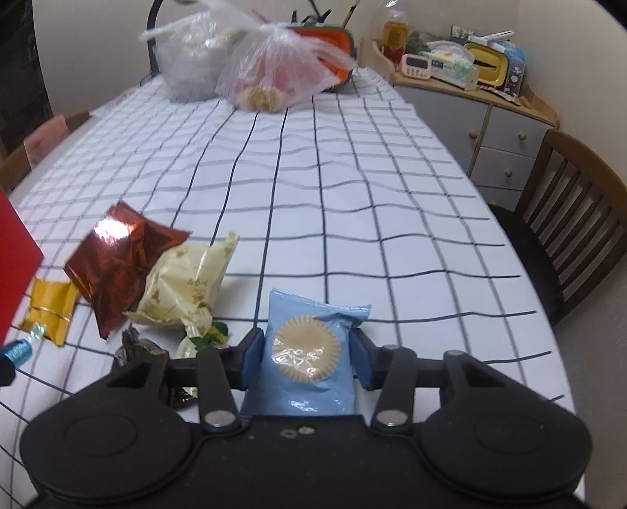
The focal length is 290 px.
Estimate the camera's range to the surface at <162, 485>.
3.5 cm

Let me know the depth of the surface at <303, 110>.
43.7 cm

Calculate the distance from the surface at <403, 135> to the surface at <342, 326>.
35.3 cm

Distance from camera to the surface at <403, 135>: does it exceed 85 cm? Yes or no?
no

